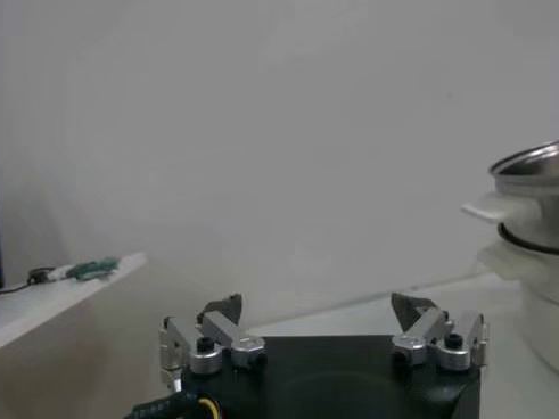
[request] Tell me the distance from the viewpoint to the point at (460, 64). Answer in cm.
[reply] 61.1 cm
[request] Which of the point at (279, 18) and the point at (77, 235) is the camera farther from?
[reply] the point at (77, 235)
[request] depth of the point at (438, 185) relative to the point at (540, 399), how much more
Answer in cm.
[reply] 30.0 cm
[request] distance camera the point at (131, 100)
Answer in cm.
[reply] 69.4 cm
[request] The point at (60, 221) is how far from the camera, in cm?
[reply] 74.8 cm
